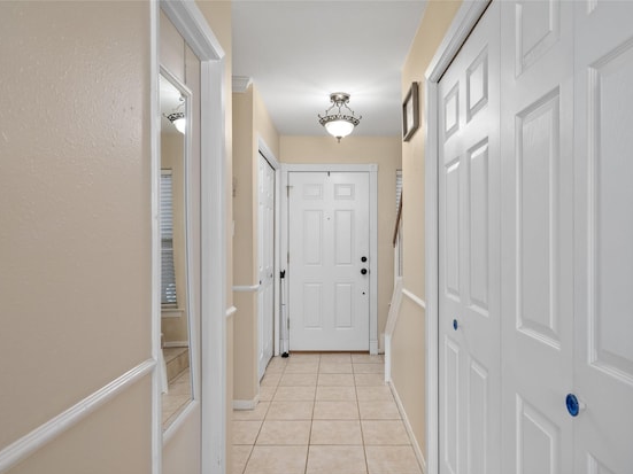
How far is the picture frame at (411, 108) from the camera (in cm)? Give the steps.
Edge pixels: (411, 83), (411, 137)
Real size ≈ 32.5 cm
Size in pixels = 137 − 83 = 54 px
Focal length ≈ 420 px
Distance from the camera = focal length × real size ÷ size in pixels = 420 × 32.5 ÷ 54 = 252.8 cm
